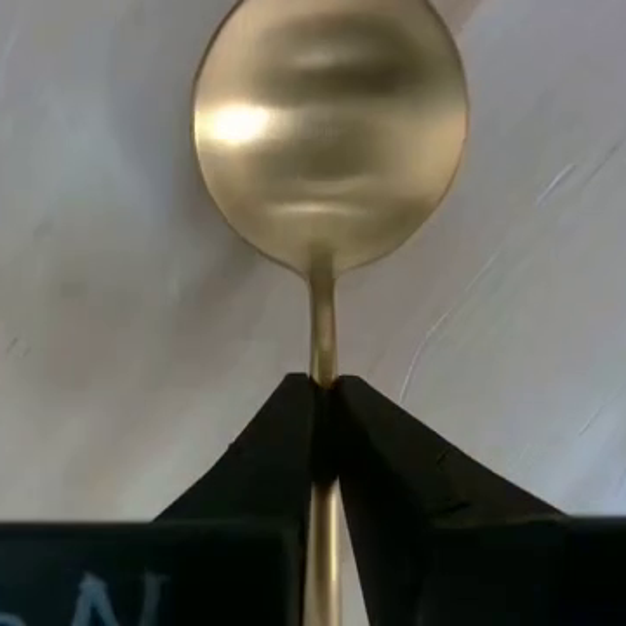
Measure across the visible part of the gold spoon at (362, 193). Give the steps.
True span ≈ 4.4 cm
Opposite edges: (211, 193), (444, 193)
Span in pixels = 444 - 211 = 233 px
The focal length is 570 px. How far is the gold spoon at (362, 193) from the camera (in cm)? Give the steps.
Distance = focal length × true span / span in pixels = 570 × 4.4 / 233 = 10.8 cm
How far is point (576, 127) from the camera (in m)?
0.116
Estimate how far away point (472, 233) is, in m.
0.120
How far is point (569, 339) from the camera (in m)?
0.128
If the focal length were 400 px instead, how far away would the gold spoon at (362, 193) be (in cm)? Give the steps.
Distance = focal length × true span / span in pixels = 400 × 4.4 / 233 = 7.6 cm
